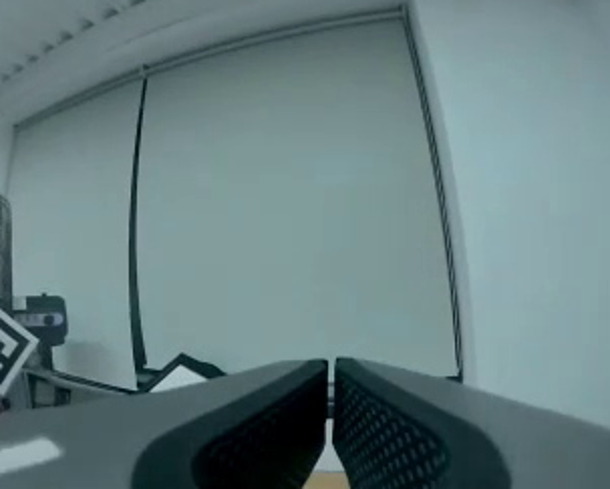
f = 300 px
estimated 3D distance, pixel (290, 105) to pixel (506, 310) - 1.4 metres
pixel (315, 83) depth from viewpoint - 1.5 metres
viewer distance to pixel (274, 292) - 1.5 metres
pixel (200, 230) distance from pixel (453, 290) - 1.3 metres
